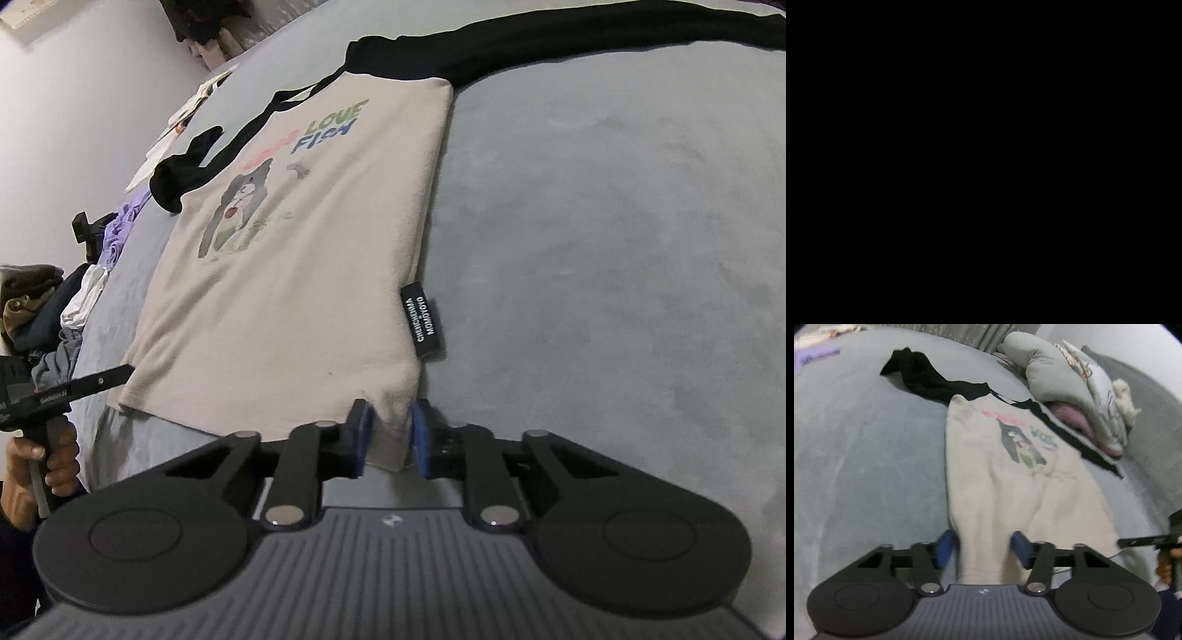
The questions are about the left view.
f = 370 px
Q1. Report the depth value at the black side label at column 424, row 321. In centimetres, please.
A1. 17.2 centimetres.

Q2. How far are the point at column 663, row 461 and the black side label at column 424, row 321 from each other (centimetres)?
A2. 12.2 centimetres.

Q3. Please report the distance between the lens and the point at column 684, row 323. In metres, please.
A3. 0.114 metres.

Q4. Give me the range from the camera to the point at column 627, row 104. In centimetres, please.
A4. 16.8 centimetres.

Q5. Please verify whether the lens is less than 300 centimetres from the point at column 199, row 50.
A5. Yes.

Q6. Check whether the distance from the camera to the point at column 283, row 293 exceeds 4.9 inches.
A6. Yes.

